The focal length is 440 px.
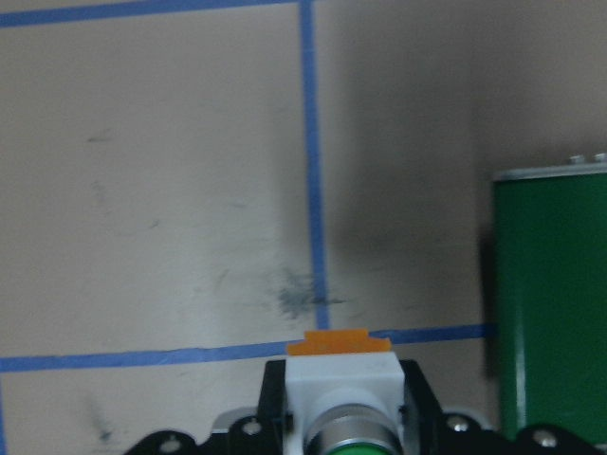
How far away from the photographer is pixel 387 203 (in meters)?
0.306

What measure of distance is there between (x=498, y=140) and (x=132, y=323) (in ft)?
0.945

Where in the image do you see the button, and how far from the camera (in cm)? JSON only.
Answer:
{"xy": [358, 436], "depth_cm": 12.1}

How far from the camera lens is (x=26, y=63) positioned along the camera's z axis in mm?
302

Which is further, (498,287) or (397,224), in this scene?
(397,224)

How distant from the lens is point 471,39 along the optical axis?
298 millimetres

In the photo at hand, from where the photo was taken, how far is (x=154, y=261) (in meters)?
0.311

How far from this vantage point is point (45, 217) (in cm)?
30.9

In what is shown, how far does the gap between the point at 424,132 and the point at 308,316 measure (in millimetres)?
152

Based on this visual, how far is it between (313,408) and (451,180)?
0.211 meters

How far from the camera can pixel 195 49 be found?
0.300 m

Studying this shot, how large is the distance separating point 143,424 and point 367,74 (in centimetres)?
29.6

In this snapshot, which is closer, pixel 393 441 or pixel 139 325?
pixel 393 441

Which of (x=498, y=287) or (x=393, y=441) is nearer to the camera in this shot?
(x=393, y=441)

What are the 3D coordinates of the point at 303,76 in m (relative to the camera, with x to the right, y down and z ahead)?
(-0.003, -0.102, 0.301)

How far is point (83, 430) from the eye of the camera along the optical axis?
32.0cm

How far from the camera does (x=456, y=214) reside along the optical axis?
1.005ft

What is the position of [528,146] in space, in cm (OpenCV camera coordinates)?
(15.2, -5.4, 30.3)
